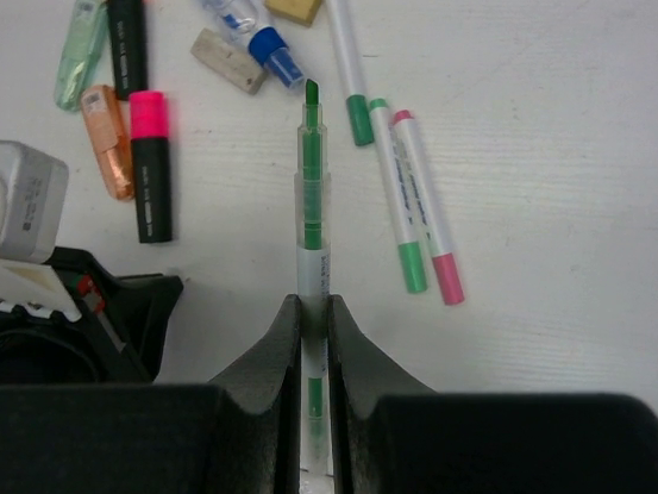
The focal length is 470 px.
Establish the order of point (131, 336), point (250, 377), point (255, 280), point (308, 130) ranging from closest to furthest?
point (250, 377) → point (308, 130) → point (131, 336) → point (255, 280)

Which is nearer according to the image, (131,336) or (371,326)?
(131,336)

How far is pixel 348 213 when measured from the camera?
0.302 meters

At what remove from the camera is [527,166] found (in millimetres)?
279

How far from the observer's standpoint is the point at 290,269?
1.015 feet

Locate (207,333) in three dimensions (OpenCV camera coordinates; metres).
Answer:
(-0.084, 0.060, 0.321)

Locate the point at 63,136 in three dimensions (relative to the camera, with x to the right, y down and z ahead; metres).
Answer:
(-0.202, -0.084, 0.348)

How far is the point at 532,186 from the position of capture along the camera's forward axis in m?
0.279

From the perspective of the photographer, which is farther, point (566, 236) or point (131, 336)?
point (566, 236)

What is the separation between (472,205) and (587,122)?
0.264 ft

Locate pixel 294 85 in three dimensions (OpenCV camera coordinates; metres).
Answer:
(-0.022, -0.102, 0.293)

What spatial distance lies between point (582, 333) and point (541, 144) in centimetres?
11.3

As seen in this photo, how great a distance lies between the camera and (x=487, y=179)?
0.284 metres

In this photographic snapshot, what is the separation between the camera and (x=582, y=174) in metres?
0.273

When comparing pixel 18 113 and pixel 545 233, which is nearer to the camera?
pixel 545 233

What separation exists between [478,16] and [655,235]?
0.542 ft

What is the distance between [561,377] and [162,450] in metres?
0.290

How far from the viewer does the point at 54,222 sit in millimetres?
175

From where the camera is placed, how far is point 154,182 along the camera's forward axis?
0.316m

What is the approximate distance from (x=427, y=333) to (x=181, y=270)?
172mm

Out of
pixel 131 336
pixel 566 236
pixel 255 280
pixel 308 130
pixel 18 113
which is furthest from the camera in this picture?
pixel 18 113

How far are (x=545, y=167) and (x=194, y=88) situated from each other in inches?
9.33

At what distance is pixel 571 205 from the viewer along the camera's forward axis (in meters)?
0.274
